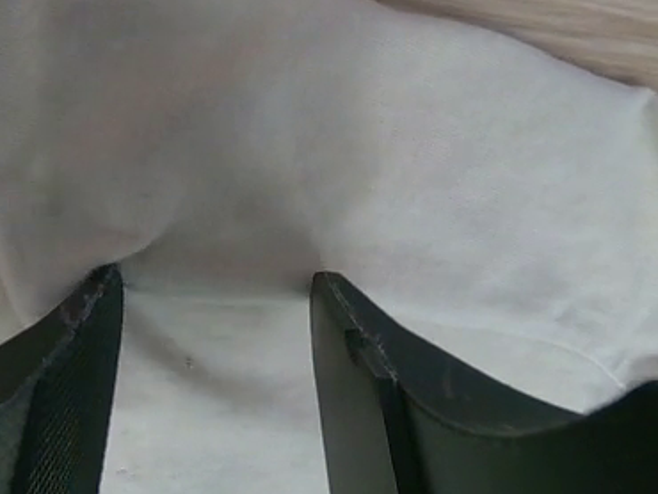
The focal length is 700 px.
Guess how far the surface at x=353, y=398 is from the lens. Roughly 10.7cm
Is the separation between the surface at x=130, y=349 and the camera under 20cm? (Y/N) Y
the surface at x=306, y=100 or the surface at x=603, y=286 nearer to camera The surface at x=306, y=100
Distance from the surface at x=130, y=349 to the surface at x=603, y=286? Roughly 12.3cm
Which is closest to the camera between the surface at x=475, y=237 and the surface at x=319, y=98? The surface at x=319, y=98
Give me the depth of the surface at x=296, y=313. Roughly 16.5cm
